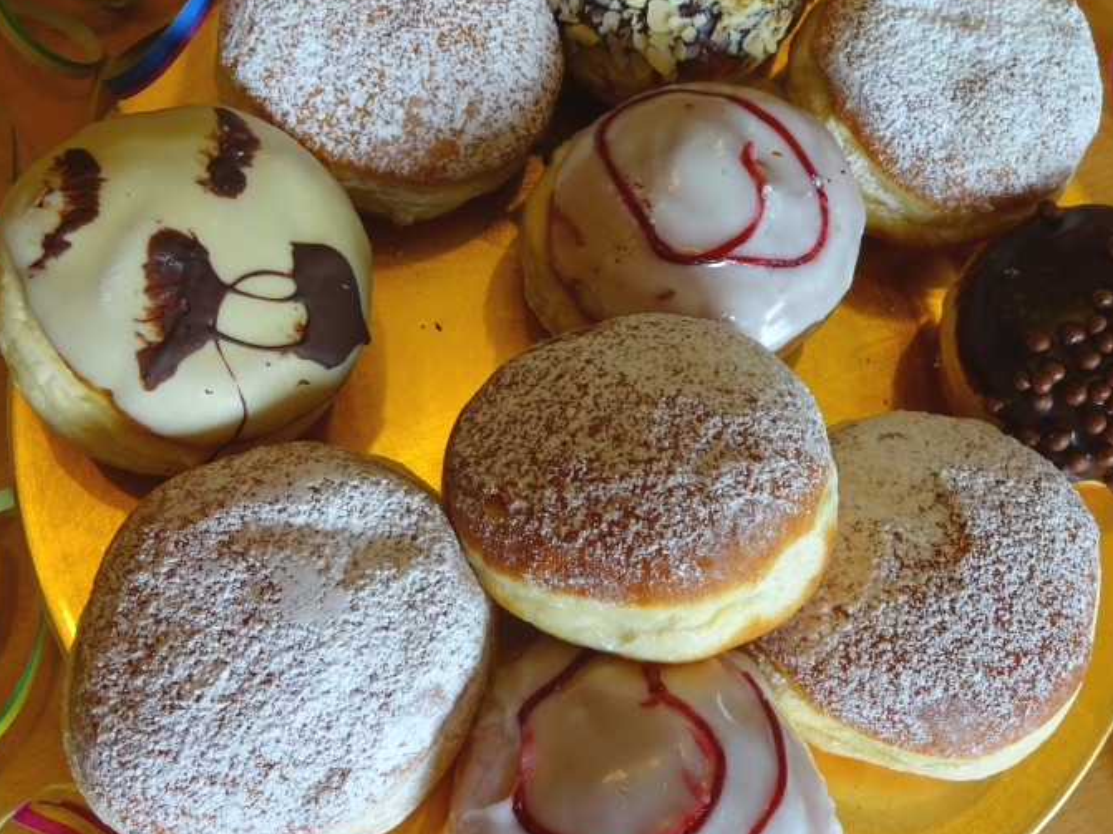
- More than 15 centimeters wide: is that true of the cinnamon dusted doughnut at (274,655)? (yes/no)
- no
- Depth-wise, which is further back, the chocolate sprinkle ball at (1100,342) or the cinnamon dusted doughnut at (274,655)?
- the chocolate sprinkle ball
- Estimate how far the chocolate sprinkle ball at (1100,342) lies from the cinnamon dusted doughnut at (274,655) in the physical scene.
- 21.2 centimeters
